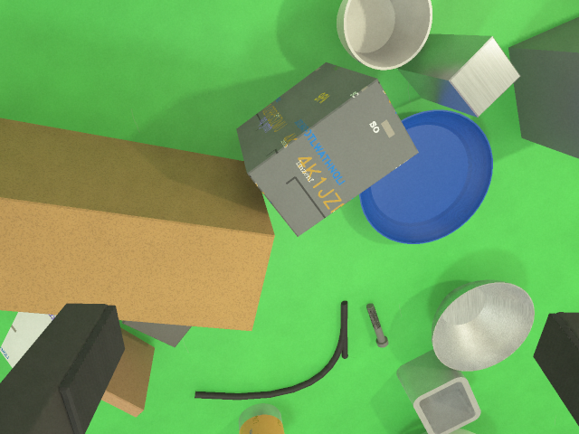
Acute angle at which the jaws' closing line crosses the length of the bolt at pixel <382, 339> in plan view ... 69°
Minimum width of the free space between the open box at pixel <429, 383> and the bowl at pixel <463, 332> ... 0.006 meters
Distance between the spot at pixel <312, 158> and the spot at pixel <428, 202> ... 0.192 meters
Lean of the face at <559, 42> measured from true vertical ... 0°
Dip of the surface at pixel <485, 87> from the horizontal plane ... 0°
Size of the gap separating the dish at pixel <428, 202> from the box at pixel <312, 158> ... 0.020 meters
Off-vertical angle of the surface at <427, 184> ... 90°
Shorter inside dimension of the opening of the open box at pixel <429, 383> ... 0.049 meters
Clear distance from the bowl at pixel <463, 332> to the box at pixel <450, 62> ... 0.172 meters
